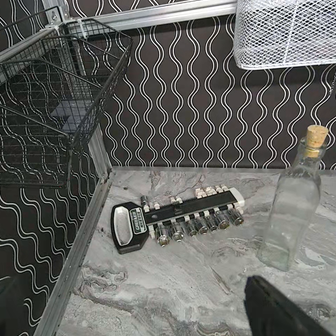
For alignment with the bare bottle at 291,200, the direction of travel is right.
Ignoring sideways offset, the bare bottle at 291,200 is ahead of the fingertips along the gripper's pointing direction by 221 mm.
